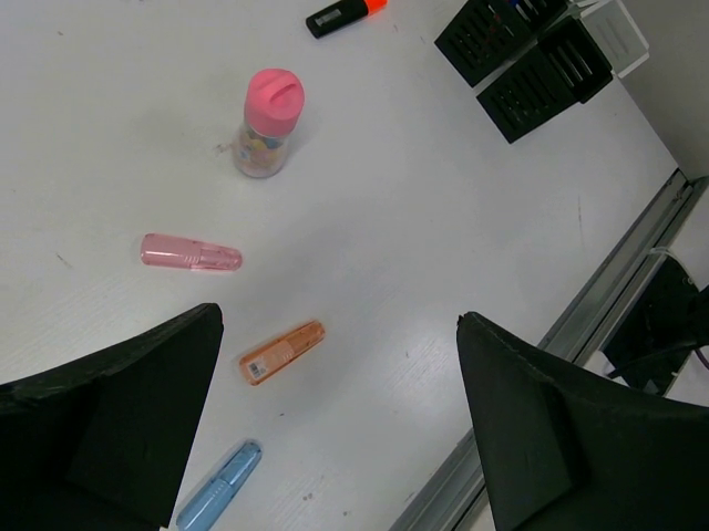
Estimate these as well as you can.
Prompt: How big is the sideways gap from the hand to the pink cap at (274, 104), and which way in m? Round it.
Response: 0.05 left

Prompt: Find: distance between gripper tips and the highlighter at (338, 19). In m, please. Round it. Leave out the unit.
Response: 0.44

